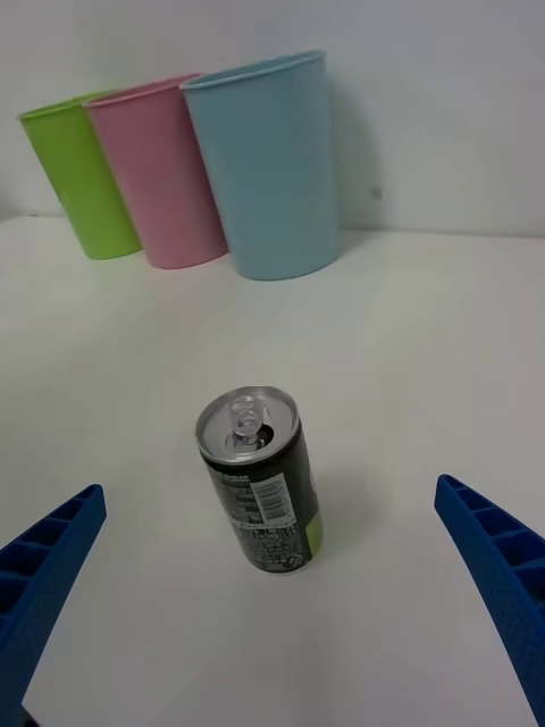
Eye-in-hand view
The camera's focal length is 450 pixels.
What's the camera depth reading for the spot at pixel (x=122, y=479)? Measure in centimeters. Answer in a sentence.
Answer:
From the lens, the spot at pixel (x=122, y=479) is about 34.4 centimeters away.
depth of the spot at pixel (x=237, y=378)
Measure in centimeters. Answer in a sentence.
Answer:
The camera is separated from the spot at pixel (x=237, y=378) by 41.9 centimeters.
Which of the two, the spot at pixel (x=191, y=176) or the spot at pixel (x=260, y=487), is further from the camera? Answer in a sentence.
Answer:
Of the pair the spot at pixel (x=191, y=176) and the spot at pixel (x=260, y=487), the one farther out is the spot at pixel (x=191, y=176).
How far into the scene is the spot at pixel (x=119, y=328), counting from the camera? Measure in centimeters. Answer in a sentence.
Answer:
The distance from the camera to the spot at pixel (x=119, y=328) is 54.1 centimeters.
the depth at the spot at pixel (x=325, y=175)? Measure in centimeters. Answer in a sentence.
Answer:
The depth at the spot at pixel (x=325, y=175) is 51.4 centimeters.
